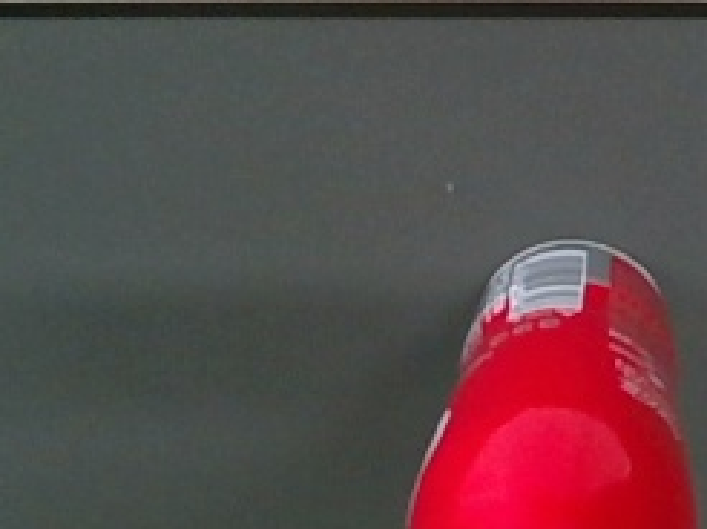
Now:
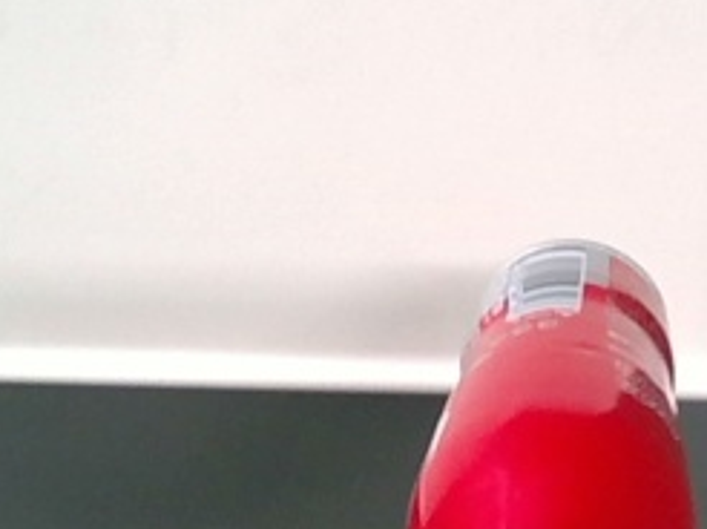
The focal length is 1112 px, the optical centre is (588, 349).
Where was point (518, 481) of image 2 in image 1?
moved
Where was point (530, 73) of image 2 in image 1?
out of view
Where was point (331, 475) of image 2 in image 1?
[406, 167]
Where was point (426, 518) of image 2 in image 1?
moved
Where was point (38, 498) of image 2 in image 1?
out of view
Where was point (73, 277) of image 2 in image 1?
out of view
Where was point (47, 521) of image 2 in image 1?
out of view
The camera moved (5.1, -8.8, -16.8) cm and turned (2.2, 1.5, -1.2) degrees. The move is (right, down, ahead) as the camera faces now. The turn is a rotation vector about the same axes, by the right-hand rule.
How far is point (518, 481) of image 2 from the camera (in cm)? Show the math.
Match in image 1: it moved, so can't triangulate
Estimated depth ≈ 17.9 cm
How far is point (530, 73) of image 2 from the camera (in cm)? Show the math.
Match in image 1: out of view, so can't triangulate
Estimated depth ≈ 39.9 cm
